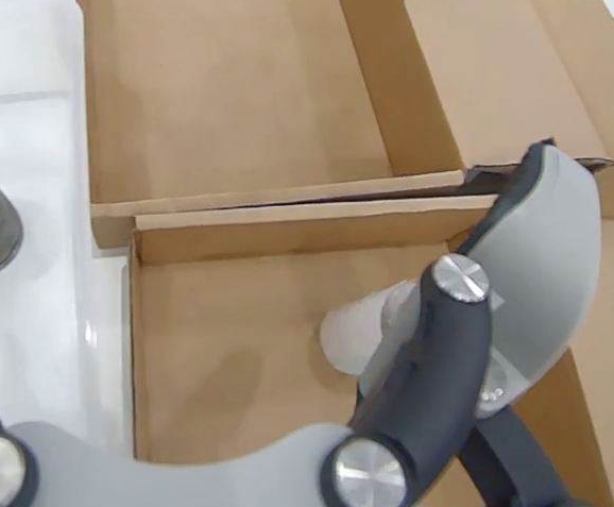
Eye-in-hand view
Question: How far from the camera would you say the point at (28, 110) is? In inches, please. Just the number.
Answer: 12.1

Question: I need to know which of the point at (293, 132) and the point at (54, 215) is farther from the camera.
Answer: point at (293, 132)

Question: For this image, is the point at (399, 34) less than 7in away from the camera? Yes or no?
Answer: No.

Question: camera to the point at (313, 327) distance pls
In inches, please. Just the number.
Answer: 13.0

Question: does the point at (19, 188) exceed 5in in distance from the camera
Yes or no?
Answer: Yes.

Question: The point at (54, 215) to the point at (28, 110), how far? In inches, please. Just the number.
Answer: 3.1

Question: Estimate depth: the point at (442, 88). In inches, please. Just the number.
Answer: 12.5

